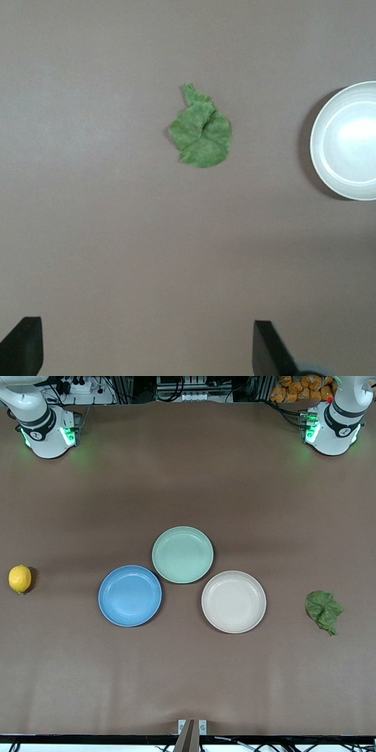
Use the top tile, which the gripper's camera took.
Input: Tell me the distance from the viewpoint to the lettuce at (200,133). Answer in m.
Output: Roughly 0.622 m from the viewpoint.
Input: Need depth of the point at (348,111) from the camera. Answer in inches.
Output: It's about 24.8 in away.
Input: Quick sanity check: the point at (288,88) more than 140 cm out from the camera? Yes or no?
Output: No.
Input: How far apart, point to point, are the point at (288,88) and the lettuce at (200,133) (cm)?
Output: It's about 17.1 cm.
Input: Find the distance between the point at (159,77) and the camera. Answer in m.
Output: Depth: 0.620 m.
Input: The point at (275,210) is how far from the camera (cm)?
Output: The point at (275,210) sits about 64.8 cm away.
